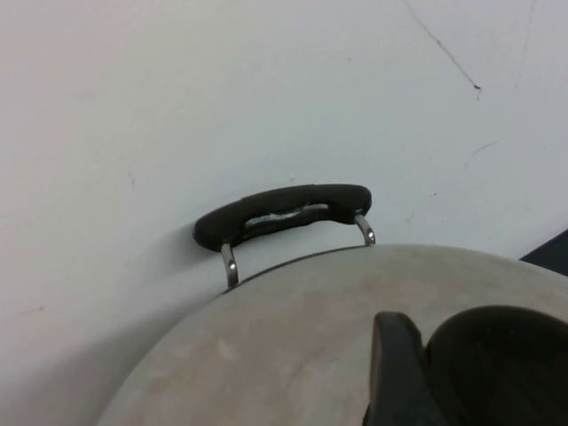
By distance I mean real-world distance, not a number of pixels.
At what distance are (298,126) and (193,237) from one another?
0.068m

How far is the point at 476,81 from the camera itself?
0.285 m

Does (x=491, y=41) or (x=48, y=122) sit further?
(x=491, y=41)

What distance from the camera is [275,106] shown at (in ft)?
0.749

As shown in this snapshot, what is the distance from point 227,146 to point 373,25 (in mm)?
84

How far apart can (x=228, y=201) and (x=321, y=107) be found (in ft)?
0.194

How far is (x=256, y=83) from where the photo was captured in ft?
0.718

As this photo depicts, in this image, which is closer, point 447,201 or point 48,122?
point 48,122

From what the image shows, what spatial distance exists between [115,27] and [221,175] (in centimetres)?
7.2

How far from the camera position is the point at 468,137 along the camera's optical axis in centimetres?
30.0

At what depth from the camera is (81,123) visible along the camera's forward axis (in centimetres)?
19.2

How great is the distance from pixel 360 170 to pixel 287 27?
83 millimetres

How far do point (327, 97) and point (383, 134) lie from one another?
0.138ft

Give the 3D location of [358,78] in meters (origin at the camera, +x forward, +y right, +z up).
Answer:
(0.244, 0.036, 0.064)

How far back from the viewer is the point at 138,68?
193mm

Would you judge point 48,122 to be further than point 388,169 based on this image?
No

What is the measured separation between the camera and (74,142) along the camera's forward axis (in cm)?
19.4

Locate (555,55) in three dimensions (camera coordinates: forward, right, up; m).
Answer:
(0.312, 0.159, 0.095)

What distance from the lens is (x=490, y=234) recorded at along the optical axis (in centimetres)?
35.6

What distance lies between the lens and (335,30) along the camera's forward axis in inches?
8.98

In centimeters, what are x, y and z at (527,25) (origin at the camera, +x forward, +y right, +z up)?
(29.0, 13.2, 10.5)
